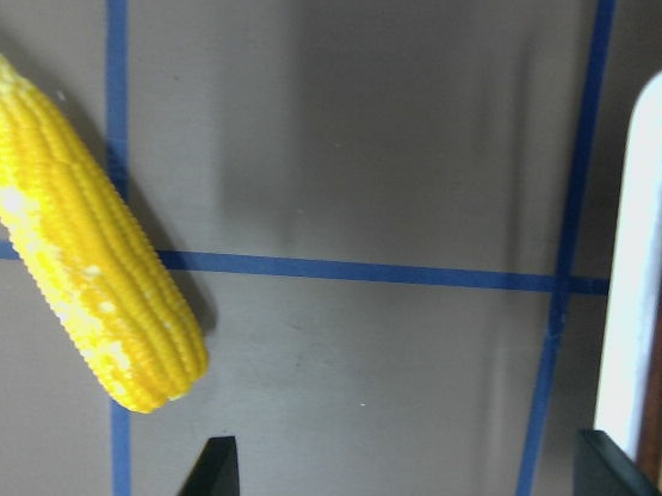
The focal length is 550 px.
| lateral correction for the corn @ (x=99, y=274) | left |
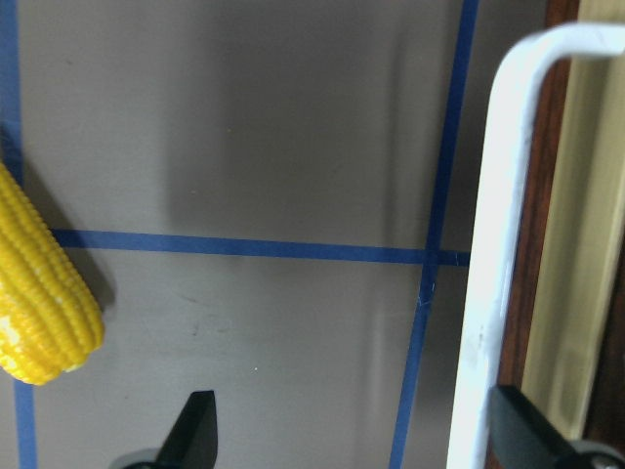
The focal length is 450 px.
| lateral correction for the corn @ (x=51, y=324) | left |
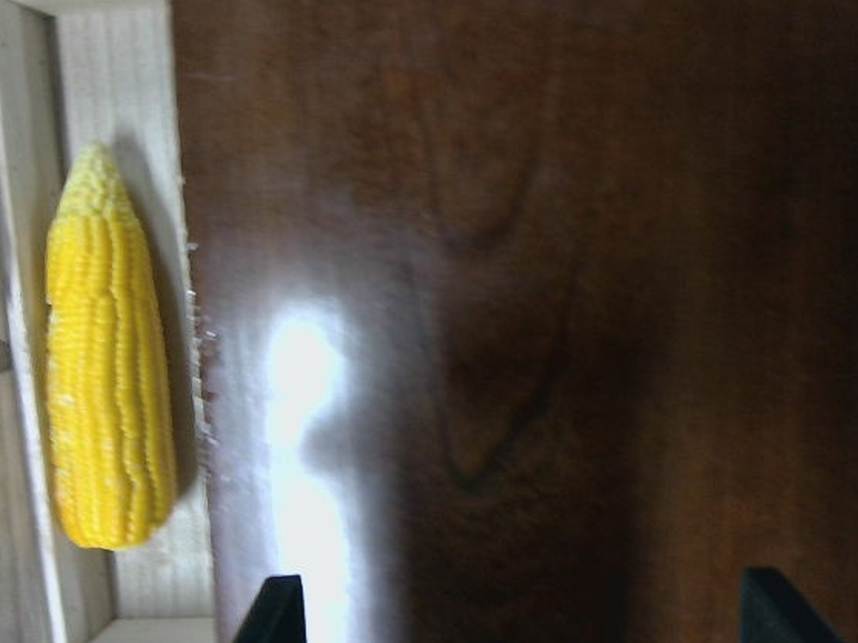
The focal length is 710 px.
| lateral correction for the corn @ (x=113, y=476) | left |
